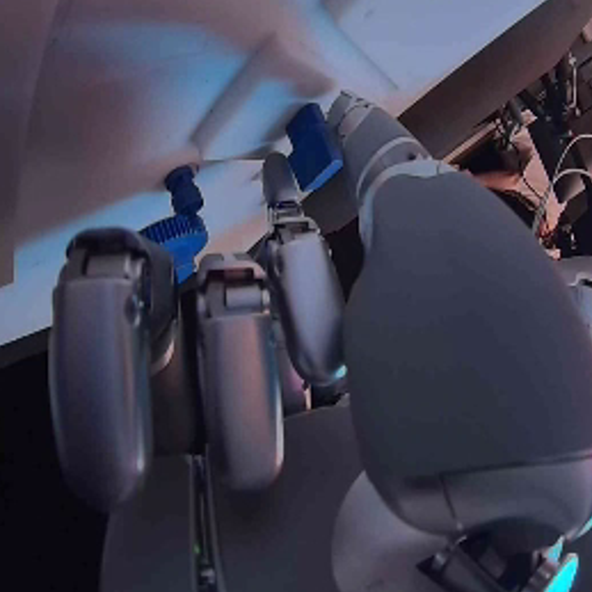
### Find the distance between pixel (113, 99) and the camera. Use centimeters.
roughly 7.2 centimeters

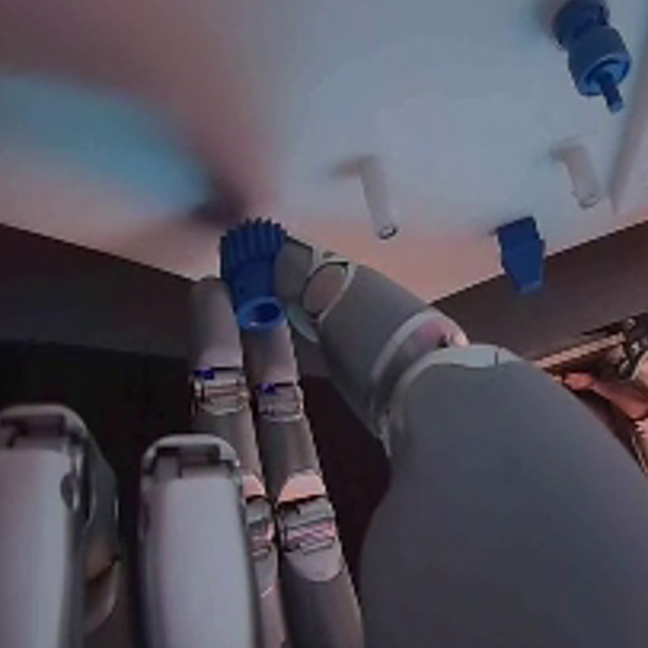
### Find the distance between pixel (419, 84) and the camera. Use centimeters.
roughly 10.2 centimeters

